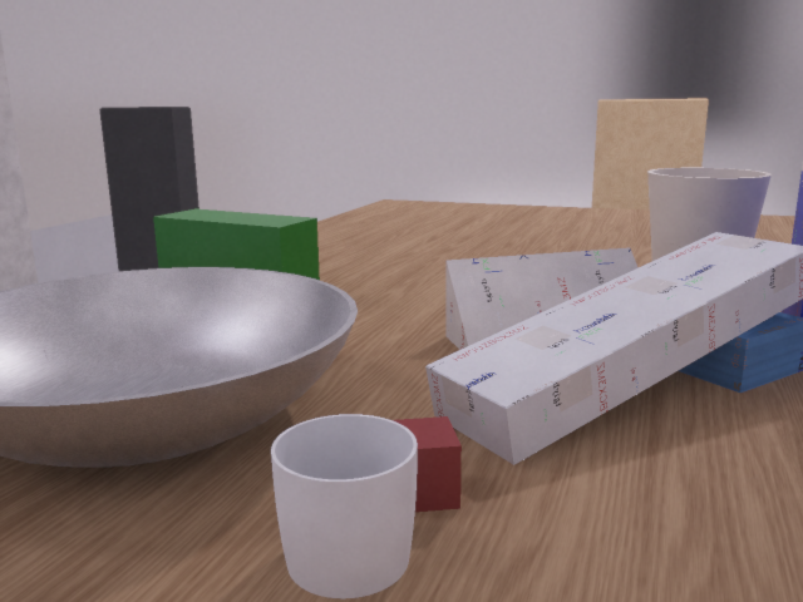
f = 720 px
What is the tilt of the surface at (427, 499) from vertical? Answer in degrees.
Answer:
0
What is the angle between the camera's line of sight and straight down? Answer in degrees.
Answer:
74
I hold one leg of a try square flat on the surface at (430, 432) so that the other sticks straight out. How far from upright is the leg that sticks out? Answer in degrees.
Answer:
0
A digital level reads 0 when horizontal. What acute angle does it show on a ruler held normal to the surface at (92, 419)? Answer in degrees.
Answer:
23
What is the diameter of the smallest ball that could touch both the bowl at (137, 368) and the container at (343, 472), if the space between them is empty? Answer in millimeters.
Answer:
27
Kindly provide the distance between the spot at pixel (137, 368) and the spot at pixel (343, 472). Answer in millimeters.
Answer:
172
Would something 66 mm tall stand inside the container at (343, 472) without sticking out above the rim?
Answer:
No.
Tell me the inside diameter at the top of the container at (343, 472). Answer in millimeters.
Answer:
39
